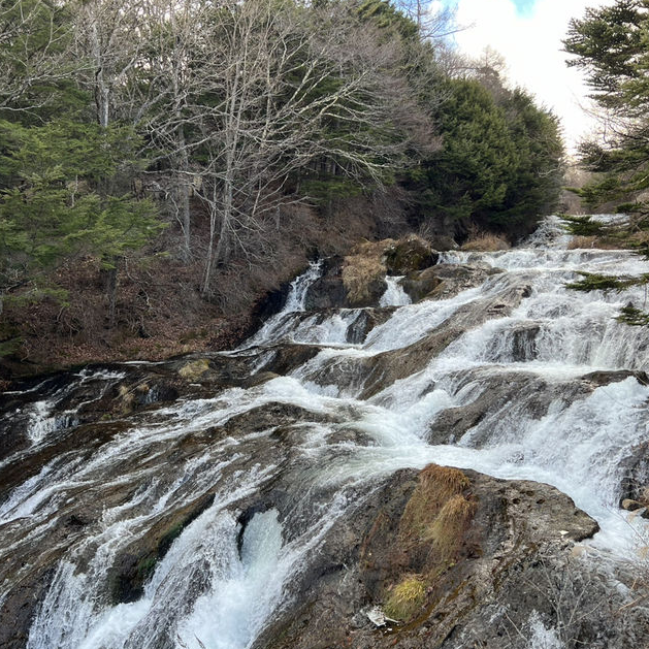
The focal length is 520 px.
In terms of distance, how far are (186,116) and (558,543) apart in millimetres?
18104

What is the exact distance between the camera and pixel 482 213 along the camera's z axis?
26033 mm

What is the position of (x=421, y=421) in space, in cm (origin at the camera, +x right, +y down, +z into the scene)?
(148, 148, 784)

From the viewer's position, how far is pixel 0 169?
10.0 meters

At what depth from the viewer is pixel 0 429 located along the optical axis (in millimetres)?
9575

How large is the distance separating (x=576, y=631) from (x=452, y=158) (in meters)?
23.2

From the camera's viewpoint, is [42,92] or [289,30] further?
[289,30]

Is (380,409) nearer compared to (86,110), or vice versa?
(380,409)

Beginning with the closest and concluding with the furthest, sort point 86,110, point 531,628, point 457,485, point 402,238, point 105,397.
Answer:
point 531,628 < point 457,485 < point 105,397 < point 86,110 < point 402,238

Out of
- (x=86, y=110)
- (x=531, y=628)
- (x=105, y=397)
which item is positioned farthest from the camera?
(x=86, y=110)

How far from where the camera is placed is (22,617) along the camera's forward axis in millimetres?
5016

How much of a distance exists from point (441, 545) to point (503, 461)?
2264mm

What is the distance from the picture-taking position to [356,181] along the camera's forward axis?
21.8 metres

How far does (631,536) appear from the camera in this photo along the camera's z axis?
424 centimetres

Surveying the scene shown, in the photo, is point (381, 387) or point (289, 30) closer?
point (381, 387)

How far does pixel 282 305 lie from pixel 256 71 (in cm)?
761

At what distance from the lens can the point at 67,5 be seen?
13.6 metres

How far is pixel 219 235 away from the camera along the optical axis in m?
19.5

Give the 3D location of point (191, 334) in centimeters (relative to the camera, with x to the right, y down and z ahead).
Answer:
(-410, 32, 1590)

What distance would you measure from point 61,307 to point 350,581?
12521mm

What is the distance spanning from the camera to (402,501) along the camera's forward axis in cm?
499

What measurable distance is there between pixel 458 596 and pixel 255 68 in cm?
1605

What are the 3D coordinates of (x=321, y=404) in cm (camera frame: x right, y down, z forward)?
(-5, 144, 921)
